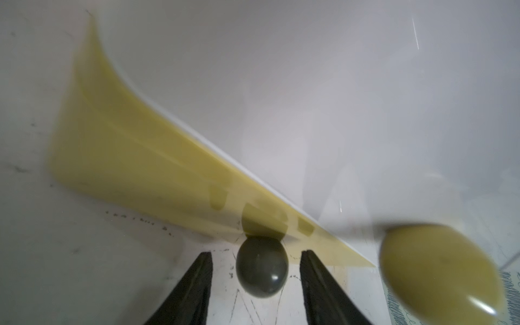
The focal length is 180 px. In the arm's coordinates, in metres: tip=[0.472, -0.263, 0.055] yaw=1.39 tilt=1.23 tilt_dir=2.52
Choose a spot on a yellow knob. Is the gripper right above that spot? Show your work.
Yellow knob: pixel (439, 267)
Spot straight below the gripper: (256, 261)
Offset right in the picture ≈ -0.008 m (measured parallel to the ground, though from here the point appears right of the landing spot)
Offset up in the picture ≈ -0.006 m
Picture right, in the arm's axes = (cos(yaw), sin(yaw)) = (cos(1.39), sin(1.39)) = (0.180, 0.984)
Picture up, in the arm's axes = (-sin(yaw), cos(yaw)) = (-0.984, 0.180)
Move = offset right * picture right + offset up * picture up = -0.008 * (0.180, 0.984) + (-0.006) * (-0.984, 0.180) = (0.004, -0.009) m
Target = tip + move = (0.472, -0.263) + (0.004, -0.009) = (0.476, -0.272) m
Length of the move = sqrt(0.004^2 + (-0.009)^2) = 0.010 m
Lined up (within 0.02 m)? 0.010 < 0.02, so yes
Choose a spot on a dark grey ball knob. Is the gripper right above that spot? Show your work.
Dark grey ball knob: pixel (263, 267)
Spot straight below the gripper: (256, 261)
Offset right in the picture ≈ -0.005 m (measured parallel to the ground, though from here the point appears right of the landing spot)
Offset up in the picture ≈ -0.003 m
Picture right, in the arm's axes = (cos(yaw), sin(yaw)) = (cos(1.39), sin(1.39)) = (0.180, 0.984)
Picture up, in the arm's axes = (-sin(yaw), cos(yaw)) = (-0.984, 0.180)
Move = offset right * picture right + offset up * picture up = -0.005 * (0.180, 0.984) + (-0.003) * (-0.984, 0.180) = (0.002, -0.005) m
Target = tip + move = (0.472, -0.263) + (0.002, -0.005) = (0.474, -0.268) m
Length of the move = sqrt(0.002^2 + (-0.005)^2) = 0.005 m
Lined up (within 0.02 m)? 0.005 < 0.02, so yes
